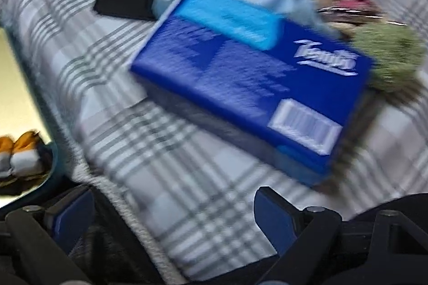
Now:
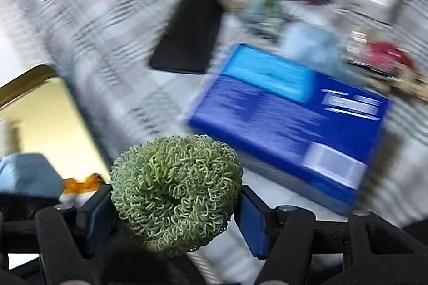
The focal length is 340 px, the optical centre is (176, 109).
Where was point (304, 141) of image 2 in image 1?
[271, 96]
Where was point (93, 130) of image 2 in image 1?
[34, 84]
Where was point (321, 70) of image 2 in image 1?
[291, 19]
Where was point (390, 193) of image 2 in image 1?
[366, 164]
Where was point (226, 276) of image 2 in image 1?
[174, 253]
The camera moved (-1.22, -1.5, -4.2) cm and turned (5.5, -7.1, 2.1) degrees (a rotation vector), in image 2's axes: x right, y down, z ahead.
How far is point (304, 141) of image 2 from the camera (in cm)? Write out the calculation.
Match in image 1: (271, 96)
Lens distortion: too large to triangulate
Depth ≈ 23.9 cm
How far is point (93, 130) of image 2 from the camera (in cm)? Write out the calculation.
Match in image 1: (34, 84)
Lens distortion: too large to triangulate
Depth ≈ 44.7 cm
